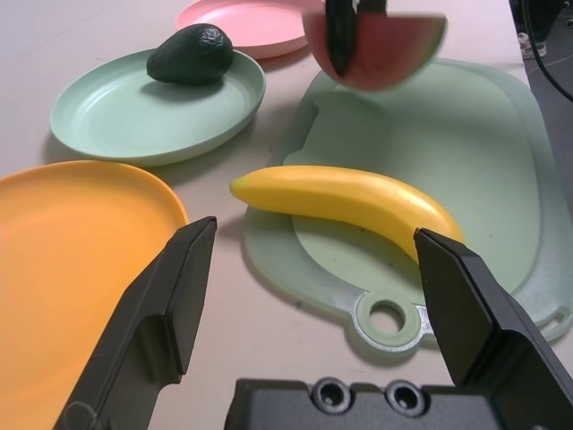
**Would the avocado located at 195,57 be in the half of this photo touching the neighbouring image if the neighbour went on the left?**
yes

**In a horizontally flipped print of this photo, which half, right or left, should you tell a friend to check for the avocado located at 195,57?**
right

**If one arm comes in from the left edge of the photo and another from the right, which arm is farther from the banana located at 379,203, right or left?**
left

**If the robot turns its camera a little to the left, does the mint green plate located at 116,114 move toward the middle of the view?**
yes

